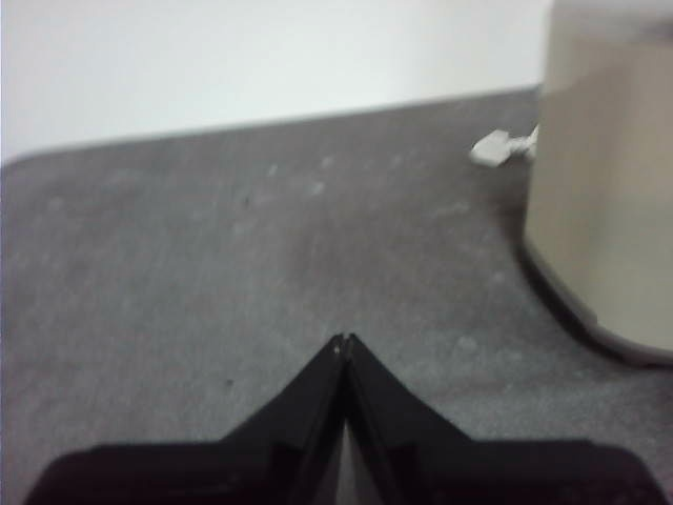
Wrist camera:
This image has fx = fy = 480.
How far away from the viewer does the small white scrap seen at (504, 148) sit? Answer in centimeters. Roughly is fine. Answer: 51 cm
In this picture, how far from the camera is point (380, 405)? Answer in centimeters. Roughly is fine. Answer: 9 cm
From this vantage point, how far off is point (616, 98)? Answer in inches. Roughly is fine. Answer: 8 in
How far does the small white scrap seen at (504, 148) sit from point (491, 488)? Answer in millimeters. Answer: 502 mm
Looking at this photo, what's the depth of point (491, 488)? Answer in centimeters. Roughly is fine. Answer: 5 cm
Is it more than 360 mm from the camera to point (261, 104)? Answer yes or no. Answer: yes
